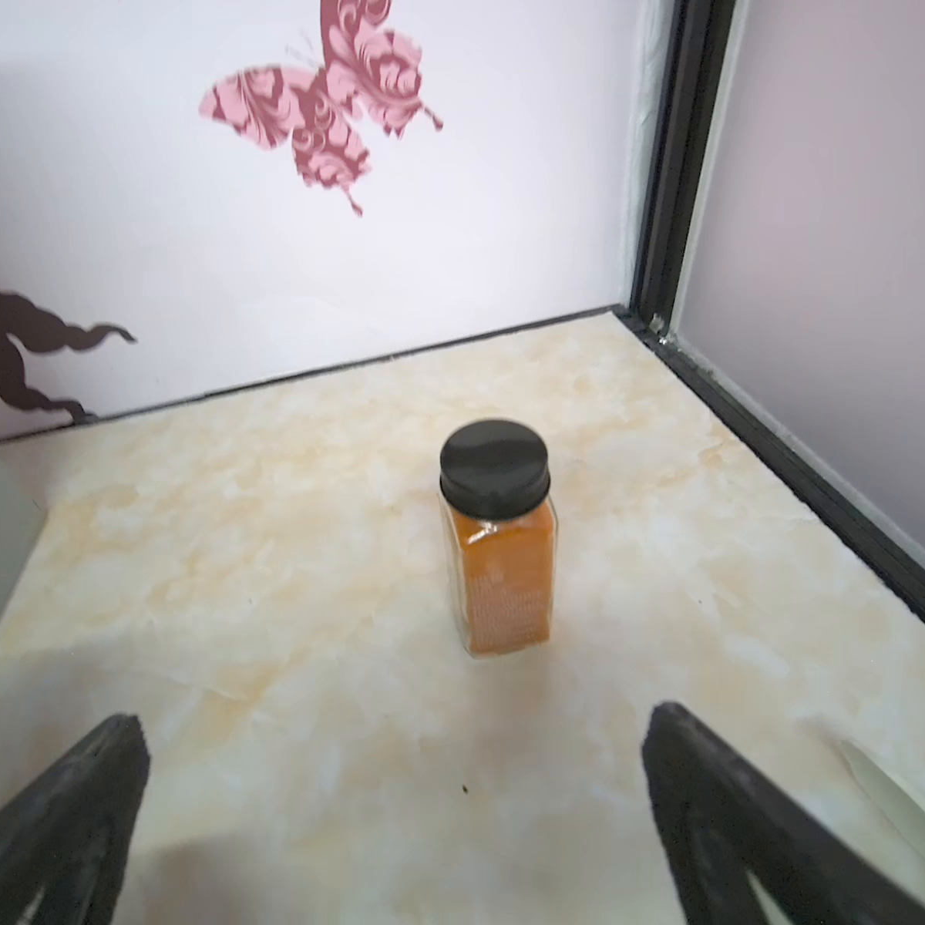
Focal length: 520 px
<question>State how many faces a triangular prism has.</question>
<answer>five faces</answer>
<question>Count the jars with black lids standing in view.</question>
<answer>one jar</answer>
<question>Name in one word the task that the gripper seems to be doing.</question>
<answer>grasping</answer>
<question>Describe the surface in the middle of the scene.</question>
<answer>cream marble-patterned surface</answer>
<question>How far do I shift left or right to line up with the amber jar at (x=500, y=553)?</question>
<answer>Roughly 0.044 m to the right.</answer>
